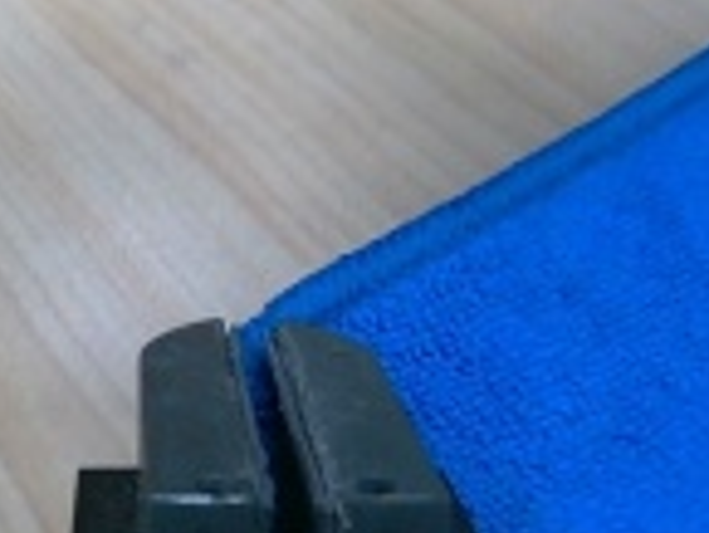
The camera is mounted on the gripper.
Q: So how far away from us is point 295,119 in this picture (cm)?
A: 23 cm
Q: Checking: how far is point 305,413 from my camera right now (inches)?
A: 4 in
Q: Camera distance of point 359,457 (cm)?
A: 8 cm
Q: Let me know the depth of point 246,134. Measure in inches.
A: 9 in
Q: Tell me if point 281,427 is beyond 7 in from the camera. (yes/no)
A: no
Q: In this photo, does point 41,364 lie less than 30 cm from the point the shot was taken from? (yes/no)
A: yes
